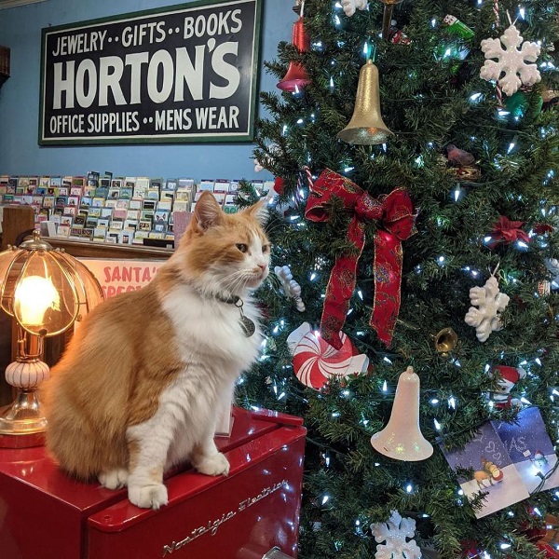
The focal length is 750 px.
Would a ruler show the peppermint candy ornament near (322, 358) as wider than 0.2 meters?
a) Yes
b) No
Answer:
b
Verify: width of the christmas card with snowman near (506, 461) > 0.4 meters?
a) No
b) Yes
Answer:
a
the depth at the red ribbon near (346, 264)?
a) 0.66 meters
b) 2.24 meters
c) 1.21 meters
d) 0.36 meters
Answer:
c
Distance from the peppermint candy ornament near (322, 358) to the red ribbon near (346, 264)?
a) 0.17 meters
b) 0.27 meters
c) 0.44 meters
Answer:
a
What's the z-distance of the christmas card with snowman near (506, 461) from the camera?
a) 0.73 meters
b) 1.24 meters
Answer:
b
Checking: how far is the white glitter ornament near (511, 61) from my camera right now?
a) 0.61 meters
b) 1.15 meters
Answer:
b
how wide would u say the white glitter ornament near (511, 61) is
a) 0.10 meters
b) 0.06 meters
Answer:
a
